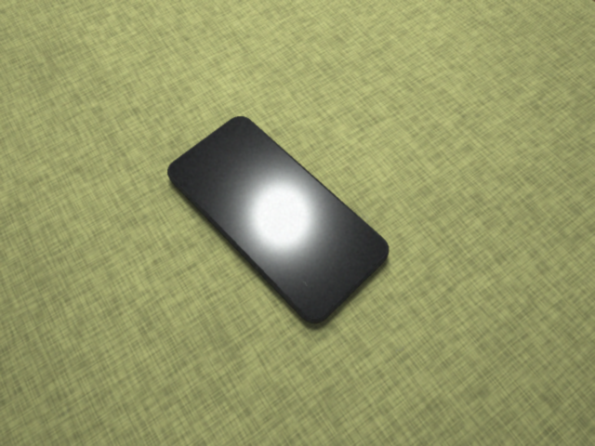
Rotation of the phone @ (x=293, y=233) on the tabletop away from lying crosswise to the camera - 46°
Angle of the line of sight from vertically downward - 24°
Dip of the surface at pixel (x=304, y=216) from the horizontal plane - 0°
